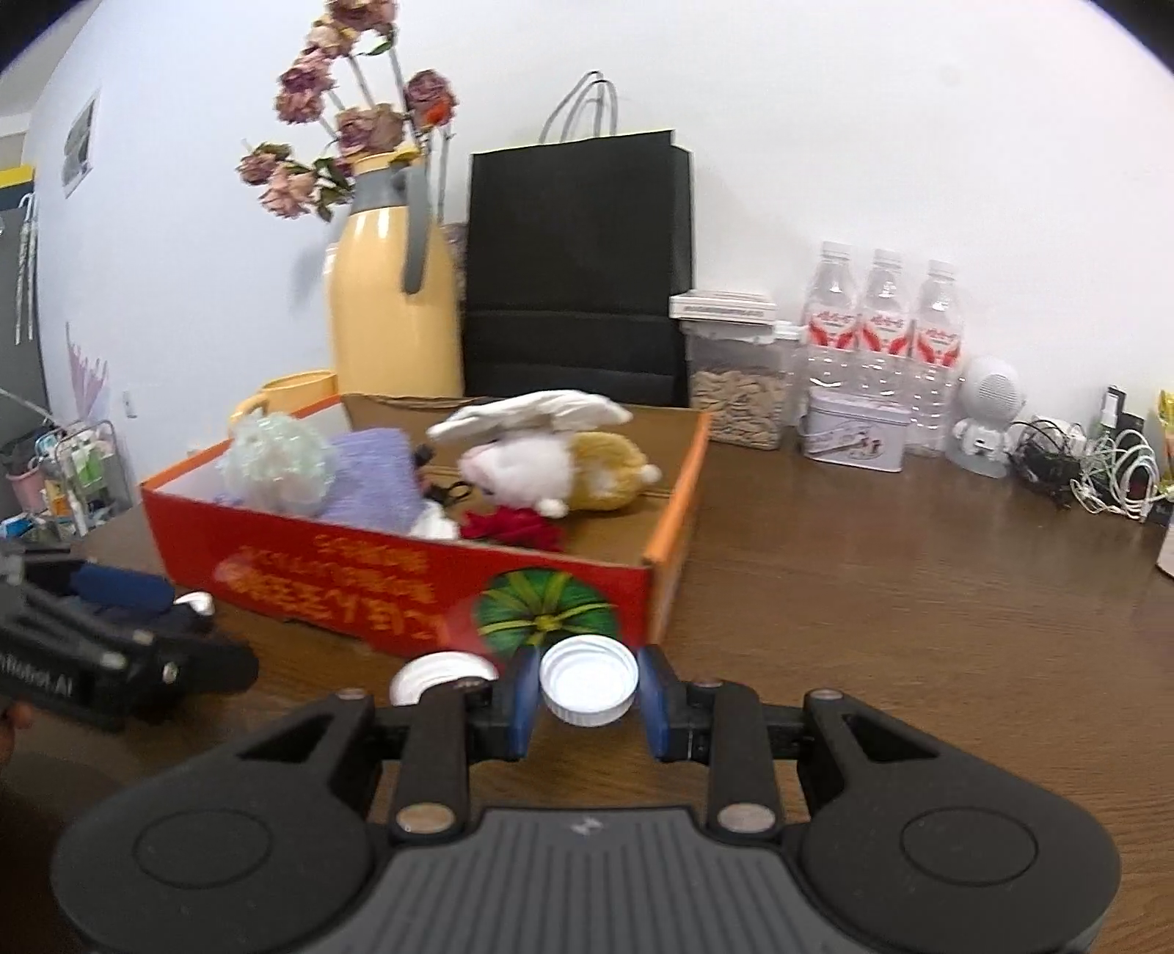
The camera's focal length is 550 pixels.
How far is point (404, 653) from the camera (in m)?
0.239
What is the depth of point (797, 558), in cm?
33.1
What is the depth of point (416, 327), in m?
0.493
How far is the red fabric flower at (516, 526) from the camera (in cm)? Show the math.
Actual size ≈ 5.2 cm
Edges: (465, 520), (561, 532)
Apparent size = √((561 - 465)² + (532 - 520)²) = 97 px
Distance = focal length · actual size / apparent size = 550 · 5.2 / 97 = 29.5 cm
